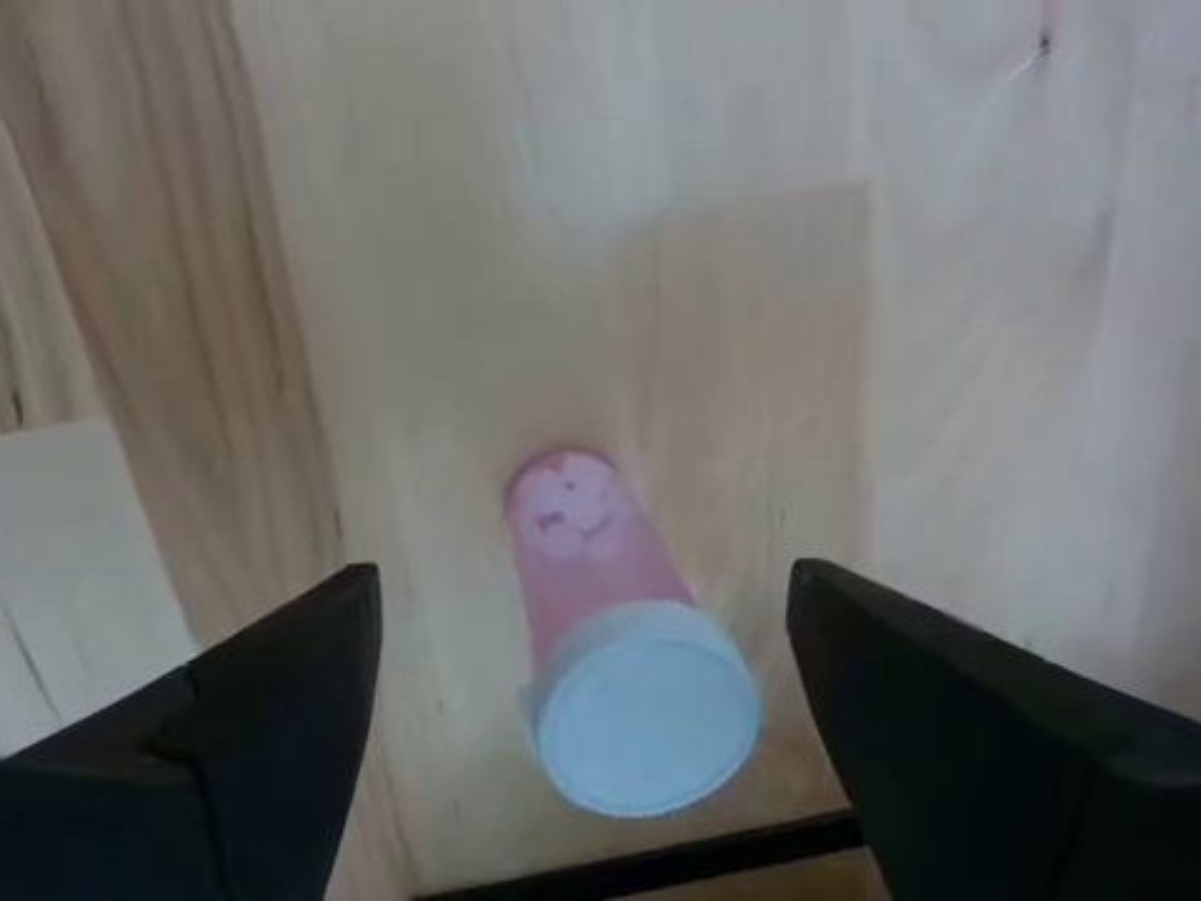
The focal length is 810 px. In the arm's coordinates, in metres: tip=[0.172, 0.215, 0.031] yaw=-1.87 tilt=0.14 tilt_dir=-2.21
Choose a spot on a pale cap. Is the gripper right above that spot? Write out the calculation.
Pale cap: pixel (646, 727)
Going straight down, the gripper lands at: (585, 599)
Error right in the picture ≈ 0.002 m
Error up in the picture ≈ -0.002 m
Picture right, in the arm's axes = (cos(yaw), sin(yaw)) = (cos(-1.87), sin(-1.87)) = (-0.295, -0.956)
Picture up, in the arm's axes = (-sin(yaw), cos(yaw)) = (0.956, -0.295)
Move = error right × picture right + error up × picture up = 0.002 × (-0.295, -0.956) + (-0.002) × (0.956, -0.295) = (-0.003, -0.001) m
Goal = tip + move = (0.172, 0.215) + (-0.003, -0.001) = (0.169, 0.214) m
Distance to move = √((-0.003)² + (-0.001)²) = 0.003 m
Lined up (within 0.02 m)? 0.003 < 0.02, so yes
